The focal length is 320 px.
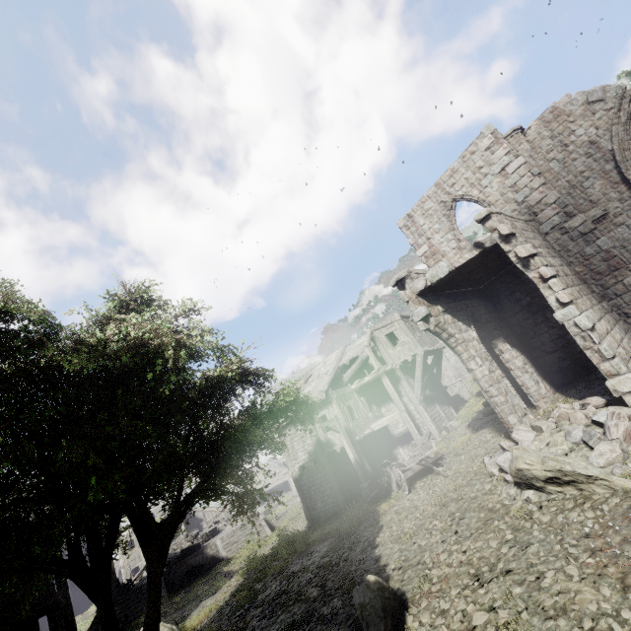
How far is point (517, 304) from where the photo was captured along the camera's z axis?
548 inches

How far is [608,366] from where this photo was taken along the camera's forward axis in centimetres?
795

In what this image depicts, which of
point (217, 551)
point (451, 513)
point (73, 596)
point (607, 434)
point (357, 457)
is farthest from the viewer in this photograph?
point (73, 596)

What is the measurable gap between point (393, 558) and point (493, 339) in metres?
8.76

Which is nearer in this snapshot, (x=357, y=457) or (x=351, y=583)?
(x=351, y=583)

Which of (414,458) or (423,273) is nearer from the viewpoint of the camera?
(423,273)

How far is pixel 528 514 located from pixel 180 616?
60.2 feet

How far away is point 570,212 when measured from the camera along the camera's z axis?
12227mm

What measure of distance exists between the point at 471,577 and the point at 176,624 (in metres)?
16.9

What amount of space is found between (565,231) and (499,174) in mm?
3694

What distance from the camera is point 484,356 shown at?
11.3 m

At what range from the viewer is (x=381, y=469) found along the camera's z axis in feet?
71.1

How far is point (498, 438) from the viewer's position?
39.7 feet

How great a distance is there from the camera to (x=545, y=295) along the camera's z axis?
927cm

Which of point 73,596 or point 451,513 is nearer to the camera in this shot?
point 451,513

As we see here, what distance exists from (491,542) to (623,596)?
2.67 metres

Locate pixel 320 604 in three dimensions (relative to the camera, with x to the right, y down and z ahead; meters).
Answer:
(0.14, 7.69, 8.38)

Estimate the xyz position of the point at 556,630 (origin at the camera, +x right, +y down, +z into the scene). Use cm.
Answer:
(309, 404, 405)

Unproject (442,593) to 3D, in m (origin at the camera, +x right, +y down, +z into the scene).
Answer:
(2.40, 5.25, 5.97)

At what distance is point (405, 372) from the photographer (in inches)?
878

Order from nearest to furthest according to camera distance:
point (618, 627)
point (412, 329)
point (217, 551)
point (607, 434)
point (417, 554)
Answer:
point (618, 627) → point (607, 434) → point (417, 554) → point (412, 329) → point (217, 551)

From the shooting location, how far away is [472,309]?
516 inches

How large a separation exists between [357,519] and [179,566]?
63.9ft
